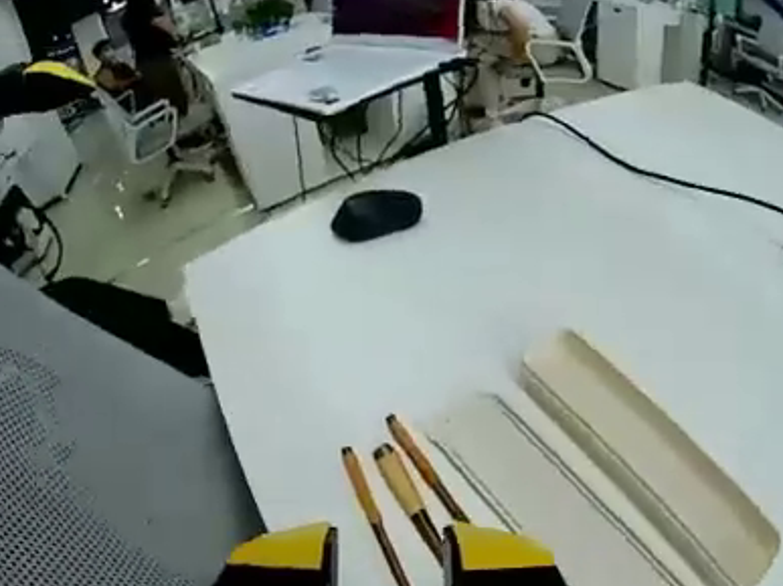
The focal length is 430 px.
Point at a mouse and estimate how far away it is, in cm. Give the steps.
Pixel: (367, 217)
Opposite edges: (334, 216), (419, 216)
Size in pixels = 419 - 334 = 85 px
Real size ≈ 9.1 cm
Depth = focal length · real size / size in pixels = 430 · 9.1 / 85 = 46.0 cm
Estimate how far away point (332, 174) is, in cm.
214.3
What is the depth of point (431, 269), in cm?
40.0
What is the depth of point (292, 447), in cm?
29.8
